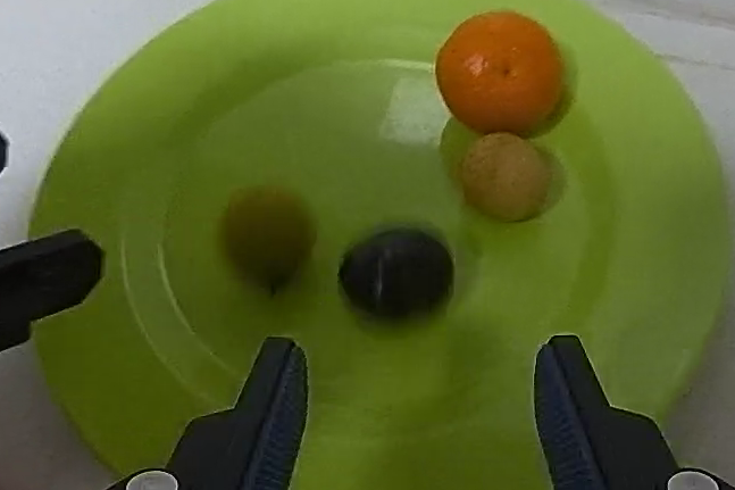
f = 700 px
Suppose the glossy dark fruit at 394,275 and the brownish round fruit at 508,177 switched positions. On which side of the glossy dark fruit at 394,275 would the brownish round fruit at 508,177 then be, left or right? Answer: Left.
Sweeping a sheet leftward across the whole view, which ends up covered last: the brownish round fruit at 508,177 or the glossy dark fruit at 394,275? Answer: The glossy dark fruit.
